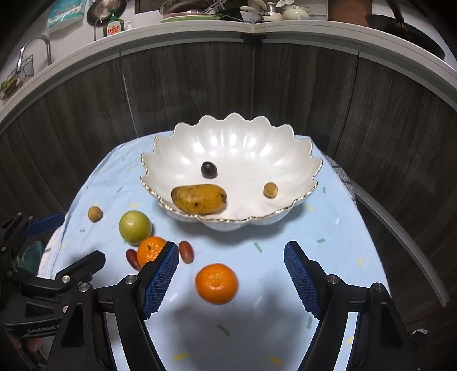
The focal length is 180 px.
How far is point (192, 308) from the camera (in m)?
0.162
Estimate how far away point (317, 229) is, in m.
0.231
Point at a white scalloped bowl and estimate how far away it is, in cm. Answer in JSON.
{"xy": [300, 160], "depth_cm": 28.3}
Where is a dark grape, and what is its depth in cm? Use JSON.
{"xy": [209, 170], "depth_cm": 29.0}
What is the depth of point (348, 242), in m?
0.208
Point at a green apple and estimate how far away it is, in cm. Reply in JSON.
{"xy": [135, 227], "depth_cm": 19.8}
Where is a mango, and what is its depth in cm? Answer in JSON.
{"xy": [198, 198], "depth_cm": 21.8}
